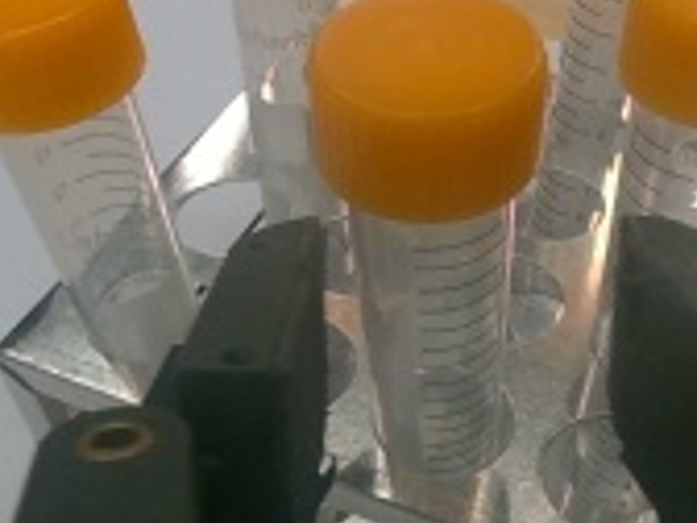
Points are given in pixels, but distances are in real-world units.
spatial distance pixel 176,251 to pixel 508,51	2.3 inches.
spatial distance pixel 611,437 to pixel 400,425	1.1 inches.
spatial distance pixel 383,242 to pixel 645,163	1.1 inches.
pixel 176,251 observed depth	4.8 inches.
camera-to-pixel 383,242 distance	3.1 inches.
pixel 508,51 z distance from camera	3.1 inches.
